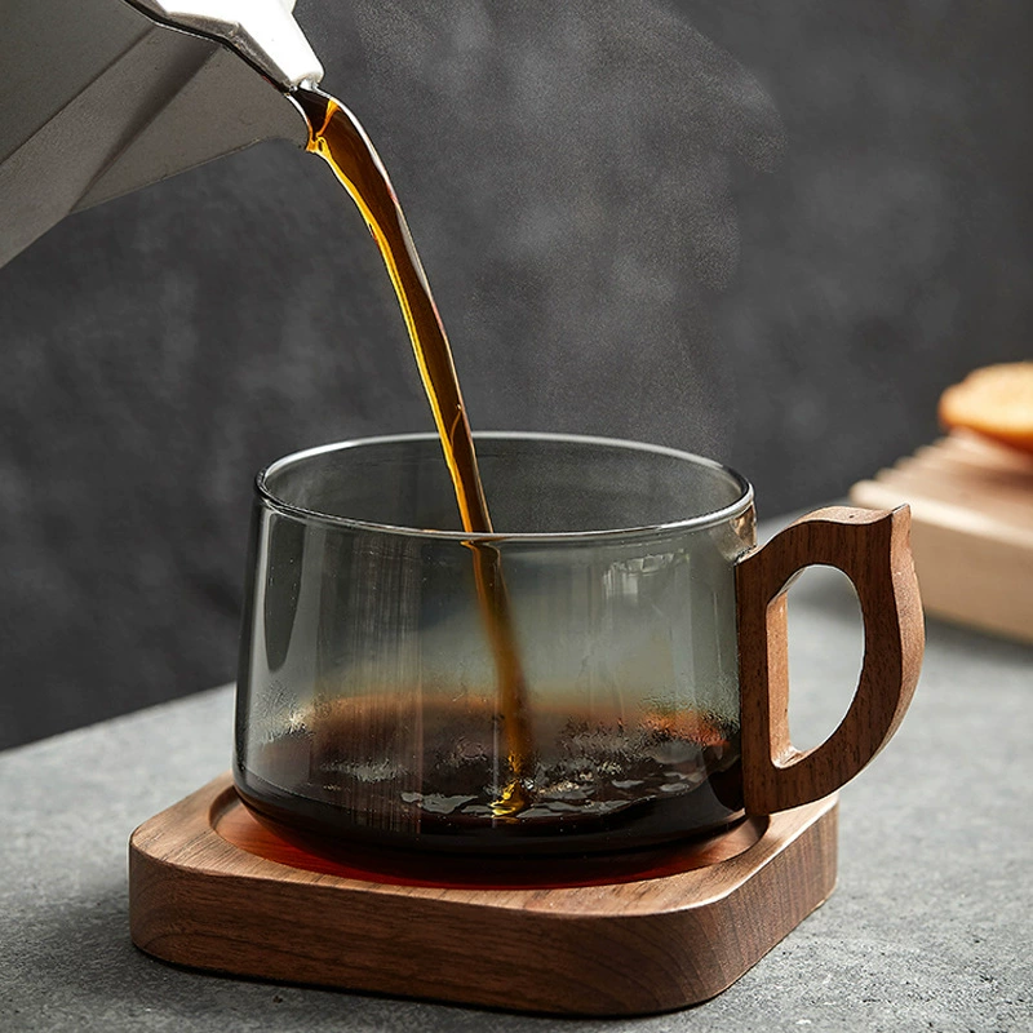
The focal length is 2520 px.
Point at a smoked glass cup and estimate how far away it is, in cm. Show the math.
Location: (539, 651)
Endpoints: (244, 651), (921, 641)
Size in pixels = sqrt((921 - 244)^2 + (651 - 641)^2) = 677 px
Physical size ≈ 12.1 cm
Distance from the camera = focal length * physical size / size in pixels = 2520 * 12.1 / 677 = 45.0 cm
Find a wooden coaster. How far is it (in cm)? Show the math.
Location: (475, 923)
Endpoints: (129, 908), (827, 898)
Size in pixels = sqrt((827 - 129)^2 + (908 - 898)^2) = 698 px
Physical size ≈ 12.5 cm
Distance from the camera = focal length * physical size / size in pixels = 2520 * 12.5 / 698 = 45.1 cm
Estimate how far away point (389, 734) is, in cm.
44.5
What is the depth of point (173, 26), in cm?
42.5
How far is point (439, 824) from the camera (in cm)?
44.4
